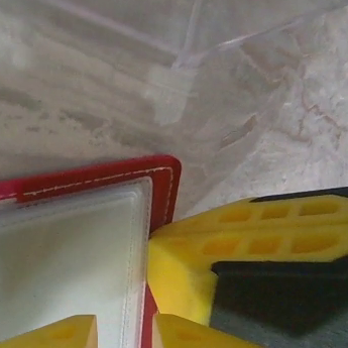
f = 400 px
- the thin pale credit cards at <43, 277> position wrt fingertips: 2.0 cm left, 0.8 cm up, 1.2 cm forward
